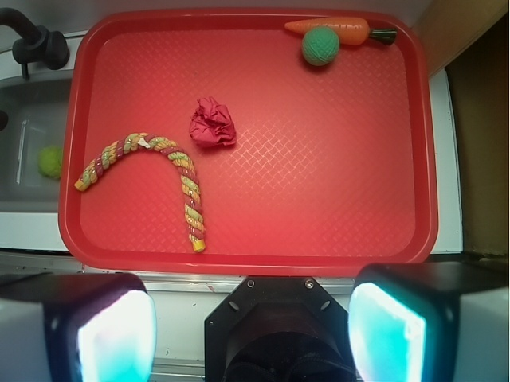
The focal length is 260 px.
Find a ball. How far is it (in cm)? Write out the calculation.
Pixel: (320, 46)
Edges: (321, 26), (321, 65)
Size in pixels = 65 − 26 = 39 px
Real size ≈ 4.4 cm
Distance from the camera = focal length × real size / size in pixels = 260 × 4.4 / 39 = 29.3 cm
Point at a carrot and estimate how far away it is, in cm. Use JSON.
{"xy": [339, 30], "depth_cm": 29.0}
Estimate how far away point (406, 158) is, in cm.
29.5
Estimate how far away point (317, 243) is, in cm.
28.7
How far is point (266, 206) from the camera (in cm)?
29.1
